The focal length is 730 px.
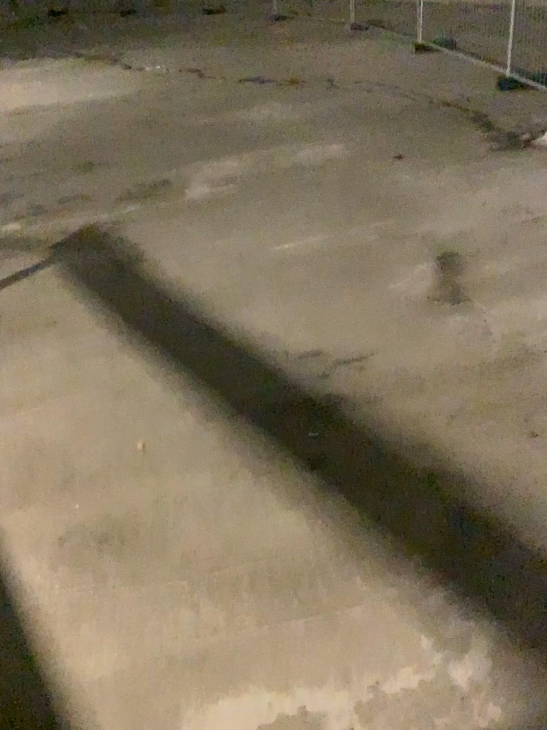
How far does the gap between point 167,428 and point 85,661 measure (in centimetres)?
114

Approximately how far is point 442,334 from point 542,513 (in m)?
1.27

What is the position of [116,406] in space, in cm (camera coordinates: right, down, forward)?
(-70, 19, 325)

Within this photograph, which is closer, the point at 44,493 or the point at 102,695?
the point at 102,695

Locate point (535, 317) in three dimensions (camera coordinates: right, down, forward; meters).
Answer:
(1.32, -0.24, 3.71)

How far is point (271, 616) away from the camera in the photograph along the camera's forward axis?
227 centimetres

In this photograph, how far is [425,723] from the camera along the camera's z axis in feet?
6.40

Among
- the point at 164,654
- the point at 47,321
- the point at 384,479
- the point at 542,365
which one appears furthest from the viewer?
the point at 47,321

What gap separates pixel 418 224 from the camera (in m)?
4.88

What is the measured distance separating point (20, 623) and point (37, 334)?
1.90 meters

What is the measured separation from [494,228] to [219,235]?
180 cm

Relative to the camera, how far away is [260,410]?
3175mm

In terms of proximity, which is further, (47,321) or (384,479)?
(47,321)

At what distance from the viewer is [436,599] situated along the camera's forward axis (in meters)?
2.29

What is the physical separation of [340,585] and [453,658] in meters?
0.41

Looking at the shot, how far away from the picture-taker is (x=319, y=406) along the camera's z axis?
3160 millimetres

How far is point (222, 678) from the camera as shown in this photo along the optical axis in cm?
209

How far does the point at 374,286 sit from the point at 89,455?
1.92 meters

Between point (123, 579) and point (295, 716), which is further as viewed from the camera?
point (123, 579)

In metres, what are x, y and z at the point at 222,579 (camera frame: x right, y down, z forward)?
(-0.17, 0.70, 2.41)

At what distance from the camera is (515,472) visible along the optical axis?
108 inches

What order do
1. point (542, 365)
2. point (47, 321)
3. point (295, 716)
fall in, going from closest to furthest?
point (295, 716) → point (542, 365) → point (47, 321)

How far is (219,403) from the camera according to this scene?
3232 mm
